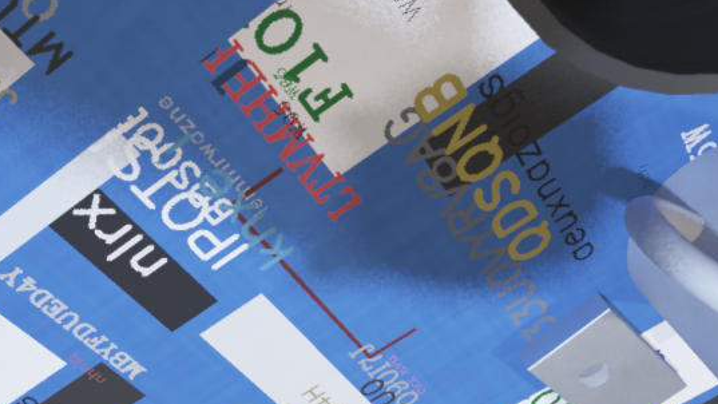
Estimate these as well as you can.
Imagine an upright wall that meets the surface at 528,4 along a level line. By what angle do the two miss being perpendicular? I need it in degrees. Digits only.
0
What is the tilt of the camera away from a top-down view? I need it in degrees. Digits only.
33
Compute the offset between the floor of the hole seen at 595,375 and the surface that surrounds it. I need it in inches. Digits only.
0.2
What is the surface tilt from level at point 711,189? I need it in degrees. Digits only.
90
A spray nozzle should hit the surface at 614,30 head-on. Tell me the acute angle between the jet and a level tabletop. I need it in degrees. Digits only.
8
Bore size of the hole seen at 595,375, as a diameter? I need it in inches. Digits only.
0.5
